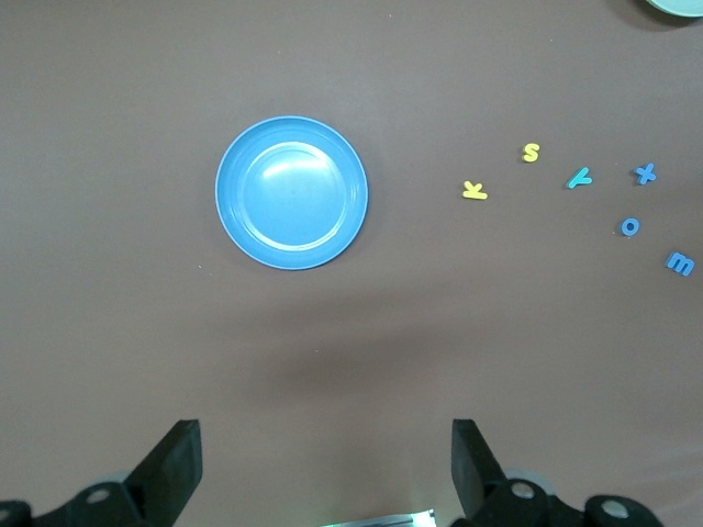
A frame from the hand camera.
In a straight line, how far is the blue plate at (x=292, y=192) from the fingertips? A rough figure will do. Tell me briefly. It's 44 centimetres.
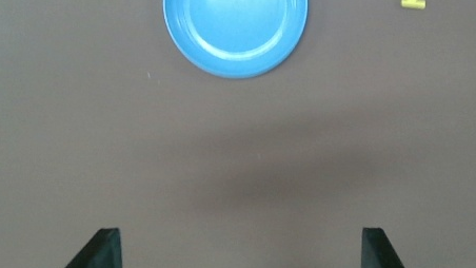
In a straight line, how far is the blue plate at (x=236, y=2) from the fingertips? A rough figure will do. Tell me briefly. It's 44 centimetres.
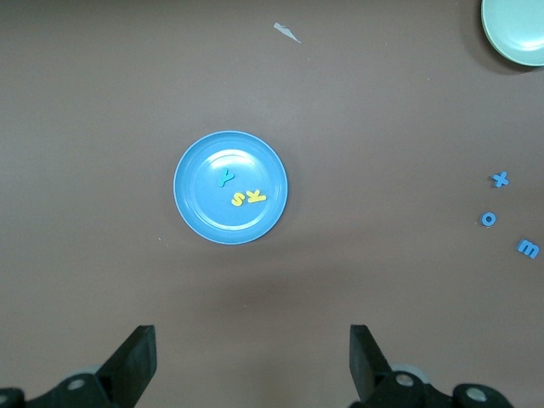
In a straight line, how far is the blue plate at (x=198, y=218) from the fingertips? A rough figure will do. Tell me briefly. It's 44 centimetres.
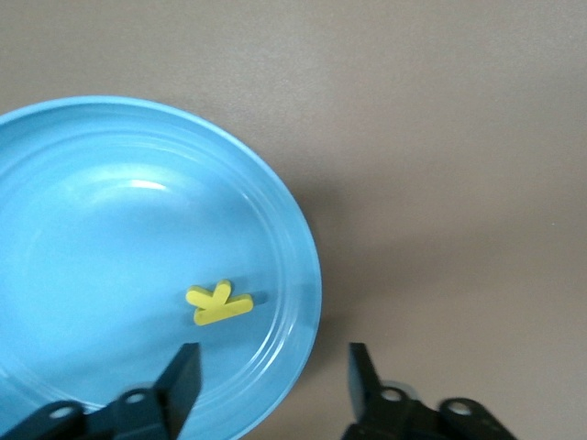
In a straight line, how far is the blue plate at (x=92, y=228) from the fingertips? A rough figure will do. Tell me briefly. It's 11 centimetres.
